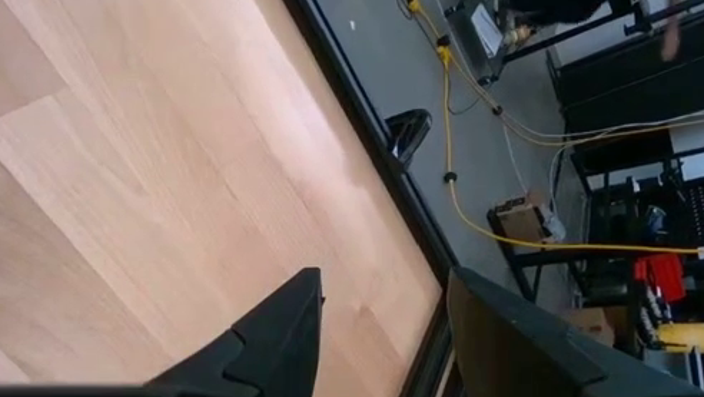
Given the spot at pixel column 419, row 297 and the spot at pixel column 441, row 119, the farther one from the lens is the spot at pixel column 441, row 119.
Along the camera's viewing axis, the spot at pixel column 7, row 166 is 0.7 feet out.
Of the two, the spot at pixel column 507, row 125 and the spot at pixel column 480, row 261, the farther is the spot at pixel column 507, row 125.
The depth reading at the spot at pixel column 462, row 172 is 8.3 feet.
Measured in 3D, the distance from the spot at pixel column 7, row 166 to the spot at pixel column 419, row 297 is 1.1 feet.
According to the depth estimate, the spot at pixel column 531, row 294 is 9.3 feet from the camera.
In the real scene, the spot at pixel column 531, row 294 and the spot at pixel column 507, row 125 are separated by 3.9 feet, point to point.
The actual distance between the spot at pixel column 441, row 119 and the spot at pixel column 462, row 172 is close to 1.0 feet.
